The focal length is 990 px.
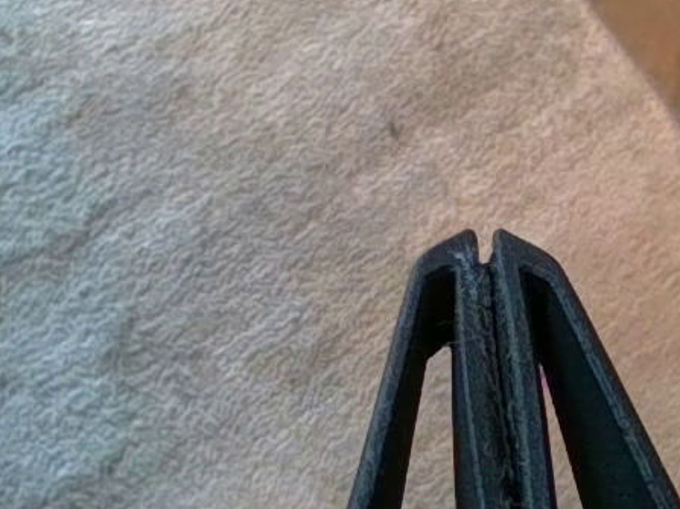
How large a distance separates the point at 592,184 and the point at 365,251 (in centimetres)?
17.7

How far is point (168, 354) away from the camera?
2.375ft

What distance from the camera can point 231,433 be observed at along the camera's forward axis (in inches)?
27.78

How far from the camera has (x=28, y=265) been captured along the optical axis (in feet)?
2.46

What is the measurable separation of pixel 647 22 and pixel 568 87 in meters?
0.09

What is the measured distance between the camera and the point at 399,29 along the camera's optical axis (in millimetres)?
783

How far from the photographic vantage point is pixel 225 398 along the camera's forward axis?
71.3cm

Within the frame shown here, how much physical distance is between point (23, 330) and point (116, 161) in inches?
5.63

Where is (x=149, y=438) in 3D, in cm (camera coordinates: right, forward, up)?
(-13.5, 70.9, -13.2)

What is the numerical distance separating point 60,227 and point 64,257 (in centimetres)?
2.4

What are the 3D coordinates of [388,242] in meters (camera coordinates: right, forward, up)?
(0.036, 0.736, 0.007)

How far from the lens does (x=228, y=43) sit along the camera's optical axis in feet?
2.58

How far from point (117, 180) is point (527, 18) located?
33.7 cm

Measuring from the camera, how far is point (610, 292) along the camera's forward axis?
0.72 meters

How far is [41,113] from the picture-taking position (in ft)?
2.57

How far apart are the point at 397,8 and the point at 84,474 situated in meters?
0.42

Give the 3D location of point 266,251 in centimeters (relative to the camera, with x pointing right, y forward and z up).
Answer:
(-5.3, 74.0, 0.0)

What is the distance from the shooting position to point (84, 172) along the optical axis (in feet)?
2.51
